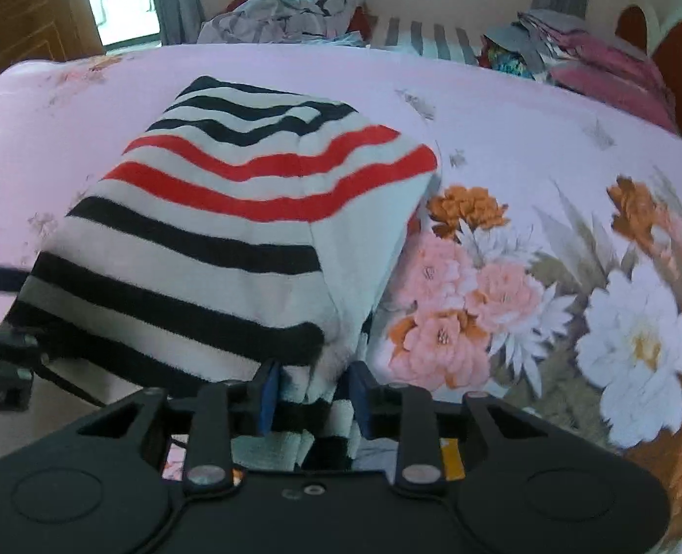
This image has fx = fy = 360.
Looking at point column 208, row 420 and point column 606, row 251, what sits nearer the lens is point column 208, row 420.
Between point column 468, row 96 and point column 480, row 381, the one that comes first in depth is point column 480, row 381.
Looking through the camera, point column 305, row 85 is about 353 mm away.
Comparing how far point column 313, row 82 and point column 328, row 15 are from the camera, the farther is point column 328, row 15.
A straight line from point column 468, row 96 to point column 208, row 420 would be 400 mm long.
